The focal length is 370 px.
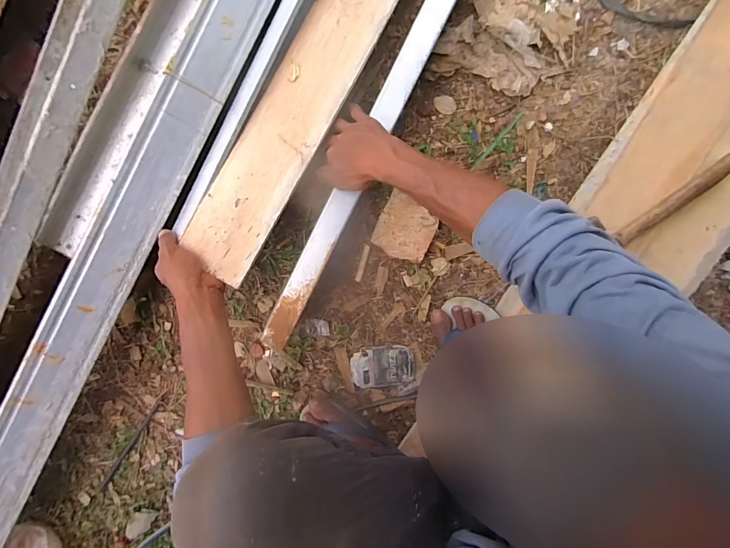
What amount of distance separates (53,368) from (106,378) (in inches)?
5.07

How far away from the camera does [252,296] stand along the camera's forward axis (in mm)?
597

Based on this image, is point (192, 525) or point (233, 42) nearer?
point (192, 525)

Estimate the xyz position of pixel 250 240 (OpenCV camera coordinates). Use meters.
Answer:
(-0.149, -0.043, 0.472)

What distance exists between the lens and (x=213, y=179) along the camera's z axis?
0.486 m

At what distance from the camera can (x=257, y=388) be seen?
60.6cm

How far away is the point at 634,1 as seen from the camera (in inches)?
20.99

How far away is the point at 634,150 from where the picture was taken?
53.2 cm

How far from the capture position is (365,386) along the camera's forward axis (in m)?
0.611

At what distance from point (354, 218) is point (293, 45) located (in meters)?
0.251

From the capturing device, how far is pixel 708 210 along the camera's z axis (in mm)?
537

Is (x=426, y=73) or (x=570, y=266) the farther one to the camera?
(x=426, y=73)

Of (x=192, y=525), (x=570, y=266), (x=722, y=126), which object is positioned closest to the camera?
(x=192, y=525)

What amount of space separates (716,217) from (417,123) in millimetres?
462

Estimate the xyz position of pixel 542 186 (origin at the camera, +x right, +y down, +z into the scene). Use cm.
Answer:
(27.9, -13.8, 57.3)

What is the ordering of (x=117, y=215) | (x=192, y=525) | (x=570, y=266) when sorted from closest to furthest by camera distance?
(x=192, y=525) < (x=570, y=266) < (x=117, y=215)

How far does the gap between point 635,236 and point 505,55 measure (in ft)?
1.083

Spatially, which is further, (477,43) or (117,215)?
(477,43)

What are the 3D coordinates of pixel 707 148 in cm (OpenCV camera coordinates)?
(48.7, -17.9, 52.0)

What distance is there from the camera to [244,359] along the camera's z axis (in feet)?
1.967

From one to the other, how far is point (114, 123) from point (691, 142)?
81.6cm

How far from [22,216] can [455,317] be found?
600 millimetres

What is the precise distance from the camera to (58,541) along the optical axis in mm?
586
